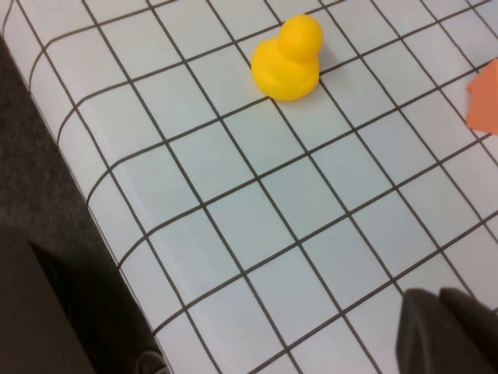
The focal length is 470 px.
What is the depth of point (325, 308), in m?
0.269
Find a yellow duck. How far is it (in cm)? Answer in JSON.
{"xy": [286, 58], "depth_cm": 30.6}
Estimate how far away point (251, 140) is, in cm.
30.6
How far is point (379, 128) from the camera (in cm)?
31.8
